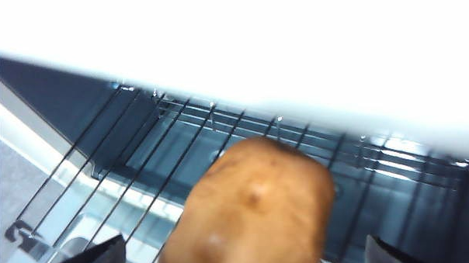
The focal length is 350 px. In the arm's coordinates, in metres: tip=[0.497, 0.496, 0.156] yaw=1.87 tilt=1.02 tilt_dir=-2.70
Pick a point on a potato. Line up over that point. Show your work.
Potato: pixel (246, 240)
Where the gripper would land: (252, 243)
Error right in the picture ≈ 0.001 m
Error up in the picture ≈ -0.006 m
Picture right, in the arm's axes = (cos(yaw), sin(yaw)) = (cos(1.87), sin(1.87)) = (-0.295, 0.956)
Picture up, in the arm's axes = (-sin(yaw), cos(yaw)) = (-0.956, -0.295)
Move = error right × picture right + error up × picture up = 0.001 × (-0.295, 0.956) + (-0.006) × (-0.956, -0.295) = (0.005, 0.003) m
New position = tip + move = (0.497, 0.496) + (0.005, 0.003) = (0.502, 0.499) m
Distance to move = √(0.005² + 0.003²) = 0.006 m
Already lined up (within 0.02 m)? 0.006 < 0.02, so yes
